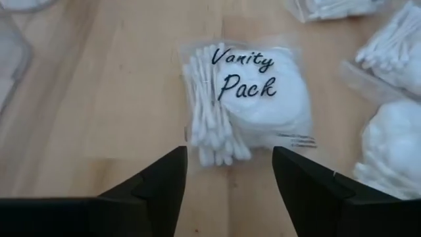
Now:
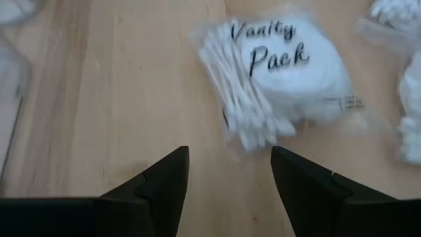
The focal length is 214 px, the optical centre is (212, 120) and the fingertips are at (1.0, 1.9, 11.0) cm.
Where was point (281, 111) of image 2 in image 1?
[241, 136]
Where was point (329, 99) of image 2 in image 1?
[282, 135]
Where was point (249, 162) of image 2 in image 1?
[204, 177]
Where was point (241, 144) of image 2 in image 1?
[199, 159]
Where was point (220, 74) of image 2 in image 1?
[195, 92]
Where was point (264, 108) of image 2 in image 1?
[225, 130]
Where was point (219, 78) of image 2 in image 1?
[194, 94]
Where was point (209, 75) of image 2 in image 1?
[187, 90]
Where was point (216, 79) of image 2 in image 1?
[192, 95]
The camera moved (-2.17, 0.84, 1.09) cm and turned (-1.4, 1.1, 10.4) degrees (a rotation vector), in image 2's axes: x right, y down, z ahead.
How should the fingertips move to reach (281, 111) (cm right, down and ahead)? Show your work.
Same point in image 1: (241, 136)
Lens distortion: small
Without the rotation = (241, 136) rotated by (1.4, -1.1, -10.4) degrees = (239, 126)
Parallax in x = 239 - 281 = -42 px
Pixels from centre = 239 - 212 = 27 px
Depth = (focal length * move right - pixels from centre * move ahead) / parallax = (214 * (-2.17) - 27 * 1.09) / (-42) = (-464.38 - 29.43) / (-42) = -493.81 / (-42) = 11.8 cm
Right of the camera = (x - centre x) * depth / focal length = (281 - 212) * 11.8 / 214 = 3.8 cm
Down from the camera = (y - centre y) * depth / focal length = (111 - 120) * 11.8 / 214 = -0.5 cm
Offset = (right, down, depth) - fingertips = (3.8, -0.5, 11.8) - (1.0, 1.9, 11.0) = (2.8, -2.4, 0.8) cm
Would the fingertips close on that exact spot? no
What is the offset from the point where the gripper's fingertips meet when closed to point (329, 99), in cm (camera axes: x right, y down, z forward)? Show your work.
Same point in image 1: (282, 135)
Lens distortion: small
Without the rotation = (282, 135) rotated by (1.4, -1.1, -10.4) degrees = (279, 117)
Parallax in x = 279 - 329 = -50 px
Pixels from centre = 279 - 212 = 67 px
Depth = (focal length * move right - pixels from centre * move ahead) / parallax = (214 * (-2.17) - 67 * 1.09) / (-50) = (-464.38 - 73.03) / (-50) = -537.41 / (-50) = 10.7 cm
Right of the camera = (x - centre x) * depth / focal length = (329 - 212) * 10.7 / 214 = 5.8 cm
Down from the camera = (y - centre y) * depth / focal length = (99 - 120) * 10.7 / 214 = -1.1 cm
Offset = (right, down, depth) - fingertips = (5.8, -1.1, 10.7) - (1.0, 1.9, 11.0) = (4.8, -3.0, -0.3) cm
Would the fingertips close on that exact spot? no
